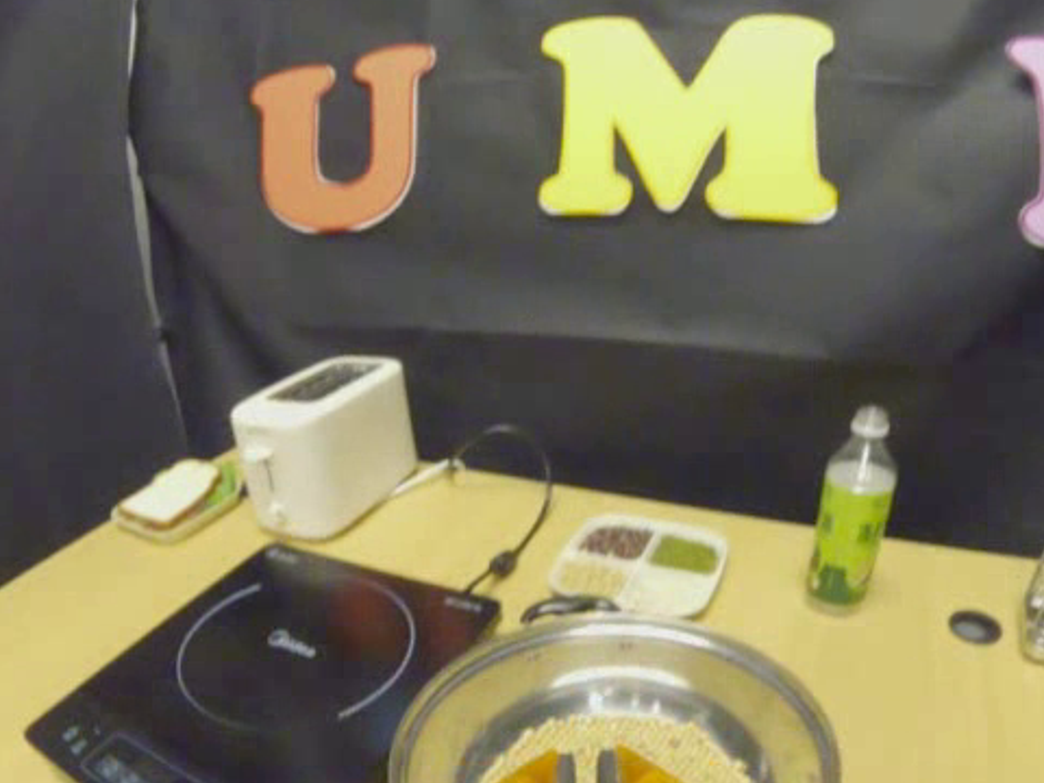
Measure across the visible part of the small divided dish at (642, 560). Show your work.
Actual span ≈ 16.2 cm
Opposite edges: (563, 549), (718, 580)
Apparent span = sqrt((718 - 563)^2 + (580 - 549)^2) = 158 px
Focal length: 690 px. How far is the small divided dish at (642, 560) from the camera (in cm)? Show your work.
Distance from the camera = focal length * actual span / apparent span = 690 * 16.2 / 158 = 70.7 cm
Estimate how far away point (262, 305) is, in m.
0.939
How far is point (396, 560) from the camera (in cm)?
71.7
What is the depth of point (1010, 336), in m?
0.680
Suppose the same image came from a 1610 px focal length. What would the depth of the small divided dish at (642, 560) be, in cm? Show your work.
Distance from the camera = focal length * actual span / apparent span = 1610 * 16.2 / 158 = 165.1 cm
